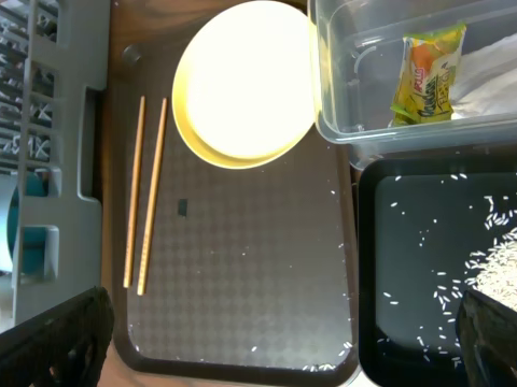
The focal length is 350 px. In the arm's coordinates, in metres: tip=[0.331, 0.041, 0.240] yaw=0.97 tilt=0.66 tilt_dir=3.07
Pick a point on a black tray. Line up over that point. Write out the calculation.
Black tray: at (399, 263)
Going straight down, the gripper lands at: (379, 262)
Offset right in the image ≈ 0.017 m
Offset up in the image ≈ 0.000 m
Image right, in the arm's axes = (cos(yaw), sin(yaw)) = (cos(0.97), sin(0.97)) = (0.565, 0.825)
Image up, in the arm's axes = (-sin(yaw), cos(yaw)) = (-0.825, 0.565)
Move = offset right × image right + offset up × image up = 0.017 × (0.565, 0.825) + 0.000 × (-0.825, 0.565) = (0.010, 0.014) m
Goal = tip + move = (0.331, 0.041) + (0.010, 0.014) = (0.341, 0.055) m
Length of the move = √(0.010² + 0.014²) = 0.017 m
Lined up before moving (within 0.02 m)? 0.017 < 0.02, so yes
